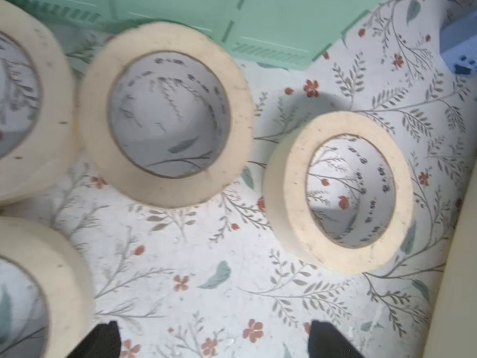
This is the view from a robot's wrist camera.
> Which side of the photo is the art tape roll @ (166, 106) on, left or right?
left
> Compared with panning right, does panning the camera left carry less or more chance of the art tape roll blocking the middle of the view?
more
